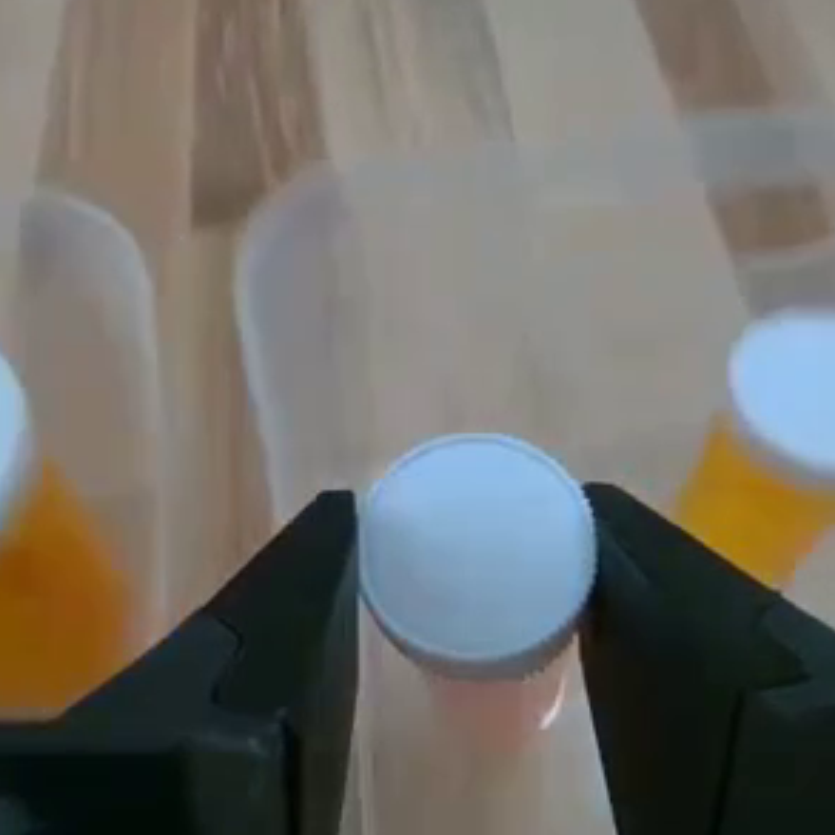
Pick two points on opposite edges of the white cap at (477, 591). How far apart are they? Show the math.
True span ≈ 2.6 cm
Endpoints: (477, 434), (477, 676)
Span in pixels = 676 - 434 = 242 px
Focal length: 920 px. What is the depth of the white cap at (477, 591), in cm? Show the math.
Distance = focal length · true span / span in pixels = 920 · 2.6 / 242 = 9.9 cm
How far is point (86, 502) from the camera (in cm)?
19.8
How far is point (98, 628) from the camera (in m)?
0.17
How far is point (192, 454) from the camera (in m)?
0.20
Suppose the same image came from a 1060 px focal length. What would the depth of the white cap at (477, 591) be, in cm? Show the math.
Distance = focal length · true span / span in pixels = 1060 · 2.6 / 242 = 11.4 cm
